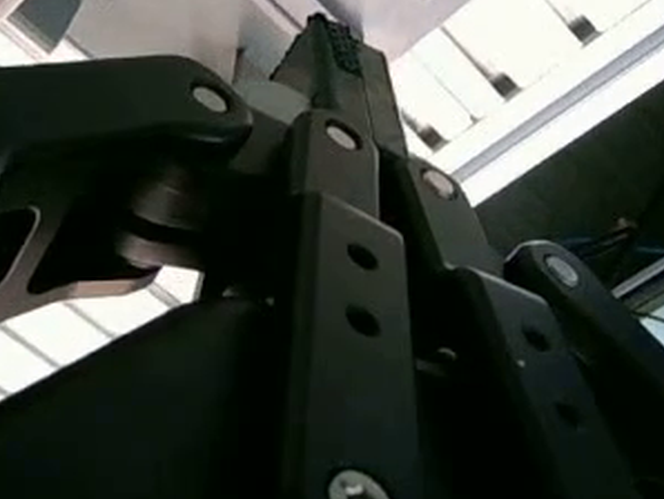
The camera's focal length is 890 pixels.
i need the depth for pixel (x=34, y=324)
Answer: 18.4 inches
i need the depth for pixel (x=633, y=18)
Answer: 14.3 inches
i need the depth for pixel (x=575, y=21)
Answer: 14.3 inches
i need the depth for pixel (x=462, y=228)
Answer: 4.9 inches
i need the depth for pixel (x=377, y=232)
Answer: 4.1 inches
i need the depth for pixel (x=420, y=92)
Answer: 15.1 inches
